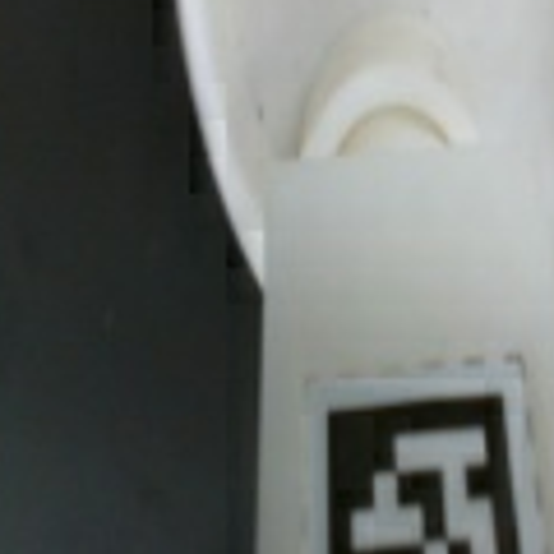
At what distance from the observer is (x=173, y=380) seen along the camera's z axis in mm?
156

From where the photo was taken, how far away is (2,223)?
0.153 metres

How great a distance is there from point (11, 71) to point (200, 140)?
35mm

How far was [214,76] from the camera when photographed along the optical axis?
0.436 feet

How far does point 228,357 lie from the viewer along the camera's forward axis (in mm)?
154

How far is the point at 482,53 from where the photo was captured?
0.435 ft

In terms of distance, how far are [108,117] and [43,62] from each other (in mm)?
12

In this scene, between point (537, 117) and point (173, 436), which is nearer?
point (537, 117)

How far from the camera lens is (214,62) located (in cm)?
13.3

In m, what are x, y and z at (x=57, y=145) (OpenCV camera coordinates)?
(-0.041, -0.014, 0.148)

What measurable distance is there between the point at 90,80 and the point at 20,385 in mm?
41

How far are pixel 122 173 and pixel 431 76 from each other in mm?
61

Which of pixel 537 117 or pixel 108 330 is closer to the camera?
pixel 537 117

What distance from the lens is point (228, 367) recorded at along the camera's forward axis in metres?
0.154

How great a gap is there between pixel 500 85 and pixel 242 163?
4.9 centimetres

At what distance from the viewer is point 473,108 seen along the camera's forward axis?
13.3 cm

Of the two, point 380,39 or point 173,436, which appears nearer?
point 380,39

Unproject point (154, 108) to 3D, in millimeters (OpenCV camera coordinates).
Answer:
(-23, -18, 144)

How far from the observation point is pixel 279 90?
0.456ft

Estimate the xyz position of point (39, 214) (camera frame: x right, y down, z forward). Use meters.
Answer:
(-0.046, -0.007, 0.152)

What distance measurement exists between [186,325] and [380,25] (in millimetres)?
53
